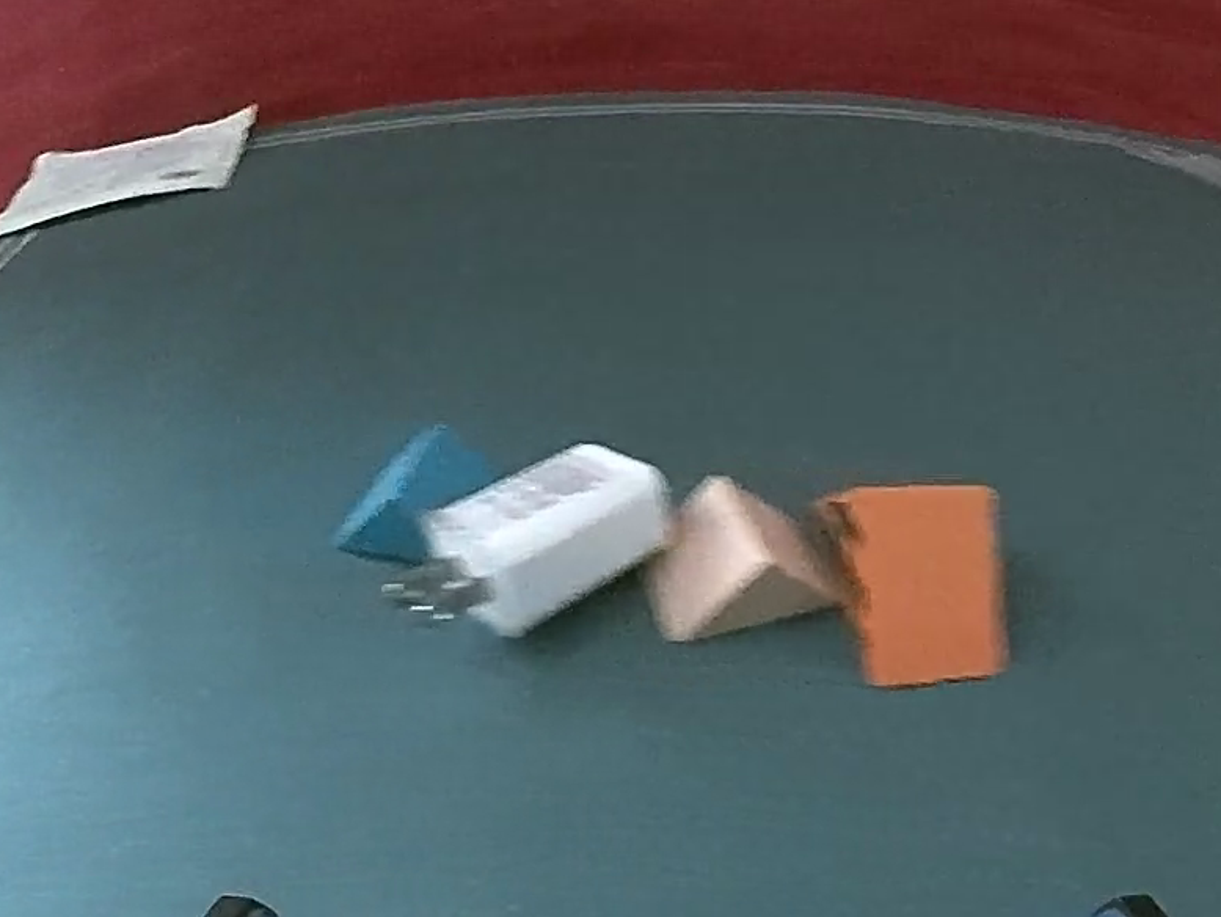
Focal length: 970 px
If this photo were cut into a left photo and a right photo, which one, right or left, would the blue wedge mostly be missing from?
right
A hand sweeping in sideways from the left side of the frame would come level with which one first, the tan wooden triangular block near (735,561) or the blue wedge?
the blue wedge
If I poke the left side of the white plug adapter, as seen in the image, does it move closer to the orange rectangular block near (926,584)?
yes
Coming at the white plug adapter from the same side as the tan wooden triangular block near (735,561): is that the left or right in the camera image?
right
